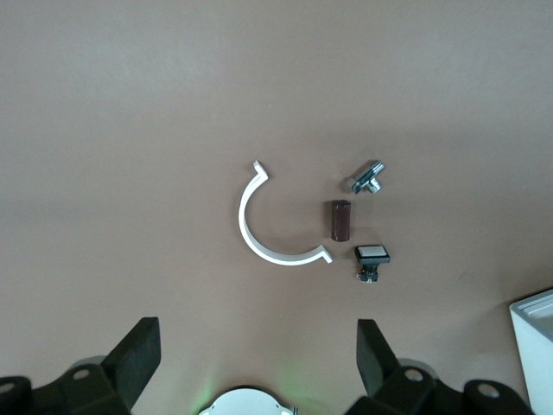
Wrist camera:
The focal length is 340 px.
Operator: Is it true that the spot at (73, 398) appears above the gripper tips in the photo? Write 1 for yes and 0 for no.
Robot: 0.
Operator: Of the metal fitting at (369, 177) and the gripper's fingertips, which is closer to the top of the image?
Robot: The metal fitting at (369, 177) is closer to the top edge than the gripper's fingertips.
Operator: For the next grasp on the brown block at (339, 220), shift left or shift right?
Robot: I'm going with right.
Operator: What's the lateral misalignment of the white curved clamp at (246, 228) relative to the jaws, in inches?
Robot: For the white curved clamp at (246, 228): 1.6 inches left.
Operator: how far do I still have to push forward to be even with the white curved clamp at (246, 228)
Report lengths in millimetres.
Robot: That'd be 360 millimetres.
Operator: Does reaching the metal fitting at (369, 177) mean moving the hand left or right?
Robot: Right, no doubt.
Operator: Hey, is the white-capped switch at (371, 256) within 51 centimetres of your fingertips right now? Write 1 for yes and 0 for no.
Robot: 1
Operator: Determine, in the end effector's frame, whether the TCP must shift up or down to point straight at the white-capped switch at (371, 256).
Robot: For pointing at the white-capped switch at (371, 256), the required vertical shift in the gripper's own frame is down.
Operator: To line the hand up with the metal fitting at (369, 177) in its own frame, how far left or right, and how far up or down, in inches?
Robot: The sideways and vertical offset from the gripper's axis to the metal fitting at (369, 177) is 5.7 inches right and 3.2 inches up.
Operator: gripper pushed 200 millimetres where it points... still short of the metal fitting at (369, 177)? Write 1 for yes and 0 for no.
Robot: 1
